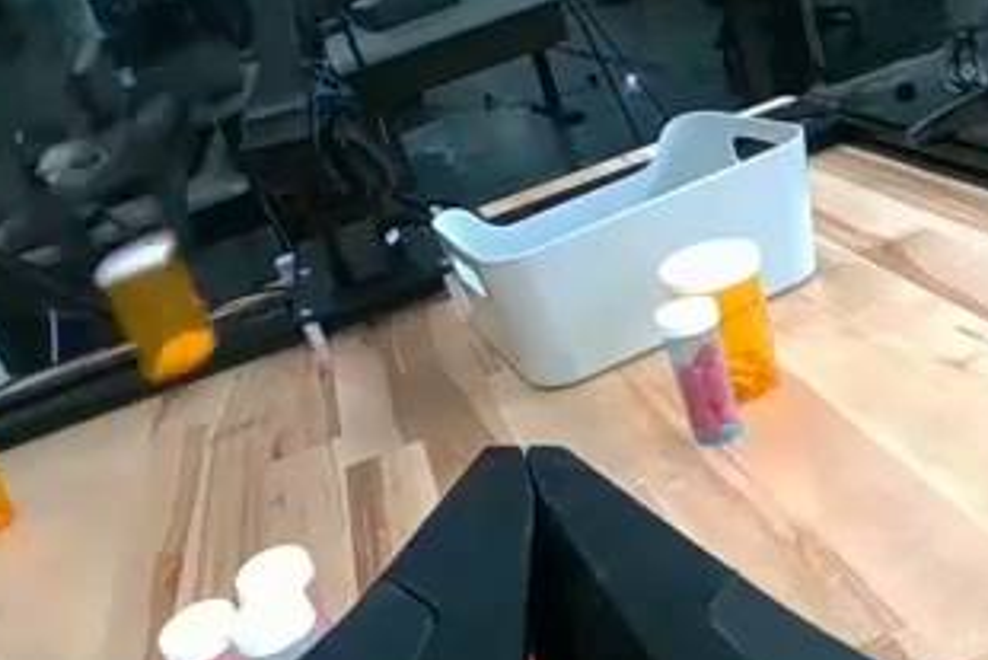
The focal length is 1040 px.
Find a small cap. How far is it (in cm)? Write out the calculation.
Location: (718, 263)
Edge pixels: (665, 283), (758, 248)
Size in the image = √((758 − 665)² + (283 − 248)²) = 99 px
Real size ≈ 4.5 cm
Distance from the camera = focal length × real size ÷ size in the image = 1040 × 4.5 ÷ 99 = 47.3 cm
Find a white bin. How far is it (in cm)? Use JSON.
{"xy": [556, 272], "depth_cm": 51.9}
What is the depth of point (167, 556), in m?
0.52
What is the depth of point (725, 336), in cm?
46.4
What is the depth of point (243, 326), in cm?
75.4
